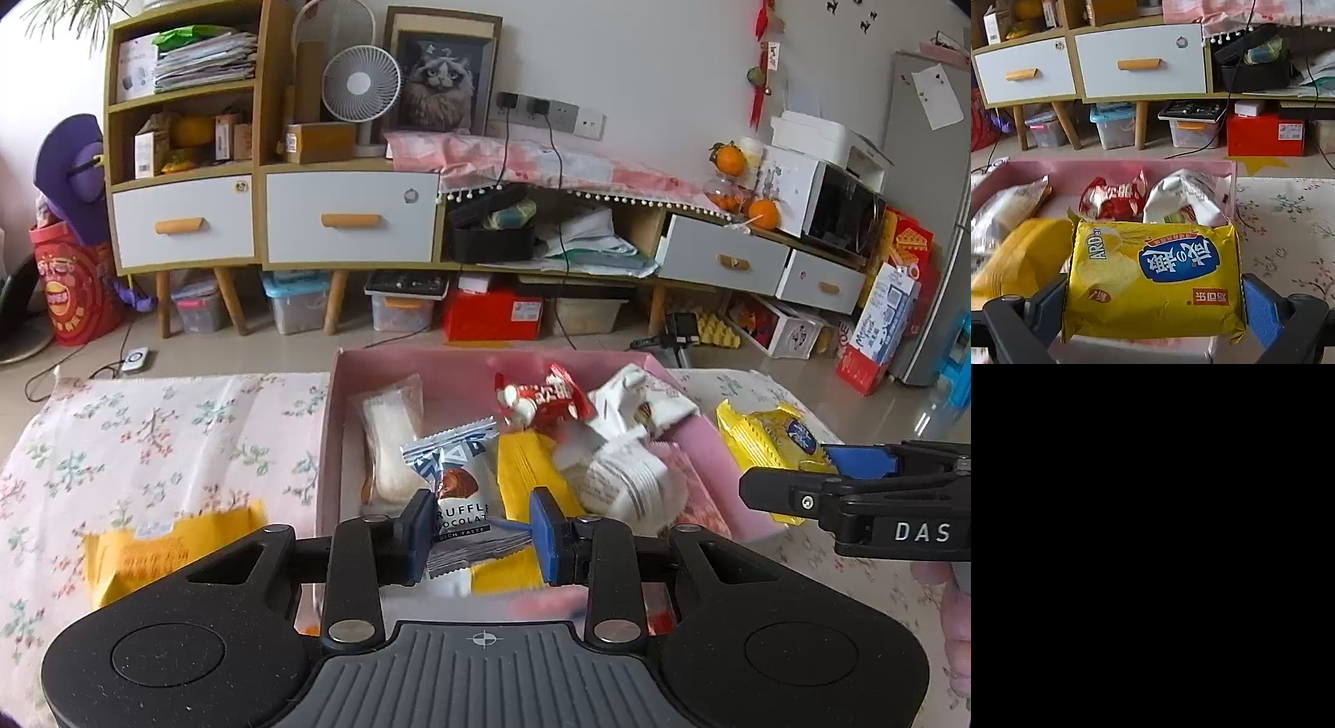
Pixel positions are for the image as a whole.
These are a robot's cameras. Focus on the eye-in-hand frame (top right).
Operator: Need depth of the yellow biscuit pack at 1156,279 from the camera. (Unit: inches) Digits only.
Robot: 4.7
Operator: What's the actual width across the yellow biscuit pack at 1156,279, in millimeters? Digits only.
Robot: 41
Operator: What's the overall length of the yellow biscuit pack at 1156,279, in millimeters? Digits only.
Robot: 60
